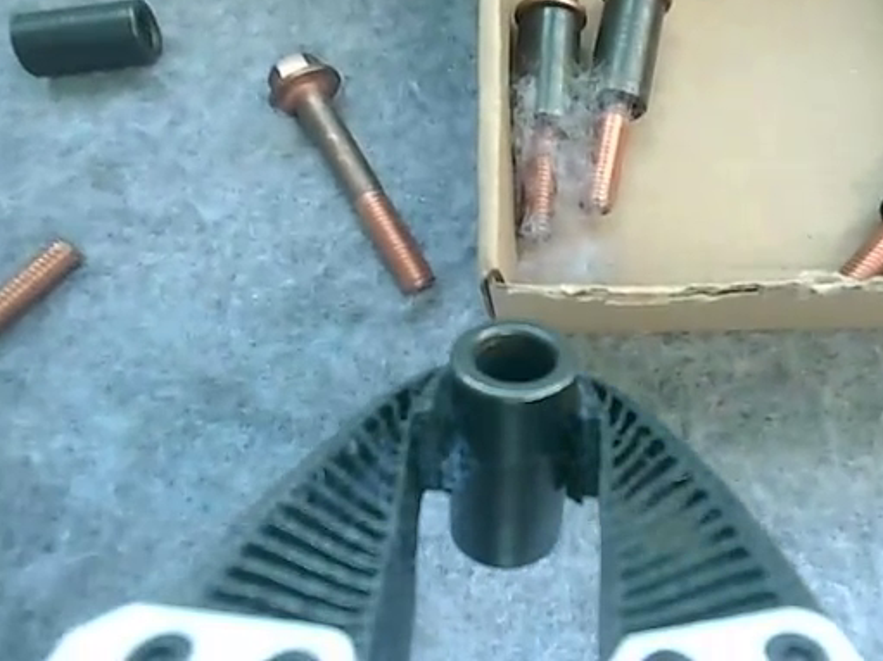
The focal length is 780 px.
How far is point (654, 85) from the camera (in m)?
0.231
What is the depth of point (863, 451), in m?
0.198
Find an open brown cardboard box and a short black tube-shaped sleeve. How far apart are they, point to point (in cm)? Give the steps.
Open brown cardboard box: at (493, 92), depth ≈ 17.1 cm
Short black tube-shaped sleeve: at (88, 35), depth ≈ 21.8 cm
Gap in the image plane ≈ 11.9 cm
Depth gap = 21.8 - 17.1 = 4.7 cm
Distance = sqrt(gap in the image plane^2 + depth gap^2) = sqrt(11.9^2 + 4.7^2) = 12.8 cm
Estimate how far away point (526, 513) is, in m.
0.121
